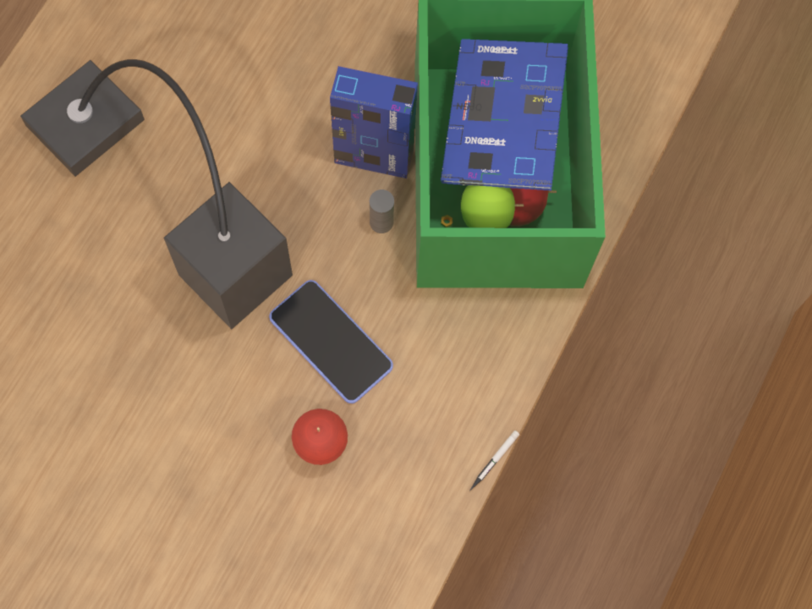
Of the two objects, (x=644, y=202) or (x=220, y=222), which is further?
(x=644, y=202)

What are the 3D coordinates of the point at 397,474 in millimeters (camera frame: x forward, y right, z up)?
(1589, -9, -194)

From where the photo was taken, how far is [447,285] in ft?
5.42

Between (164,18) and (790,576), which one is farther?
(164,18)

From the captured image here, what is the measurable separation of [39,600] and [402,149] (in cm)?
65.4

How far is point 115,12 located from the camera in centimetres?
176.9

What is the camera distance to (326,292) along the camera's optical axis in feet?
5.41

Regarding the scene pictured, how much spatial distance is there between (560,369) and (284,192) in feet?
3.42

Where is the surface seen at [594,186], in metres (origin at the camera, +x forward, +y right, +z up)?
(1.521, 0.206, 0.129)

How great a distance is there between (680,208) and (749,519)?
85.4 cm

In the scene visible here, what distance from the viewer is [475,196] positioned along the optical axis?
1.57 m

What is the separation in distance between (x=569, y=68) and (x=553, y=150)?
0.20m

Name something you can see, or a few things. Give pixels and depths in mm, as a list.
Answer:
- phone [331,342]: 1628 mm
- box [373,121]: 1573 mm

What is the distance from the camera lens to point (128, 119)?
1.69m

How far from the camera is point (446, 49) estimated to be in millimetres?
1701

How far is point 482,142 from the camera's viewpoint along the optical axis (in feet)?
5.17

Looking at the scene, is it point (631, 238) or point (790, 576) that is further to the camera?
point (631, 238)

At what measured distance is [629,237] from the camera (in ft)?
8.84
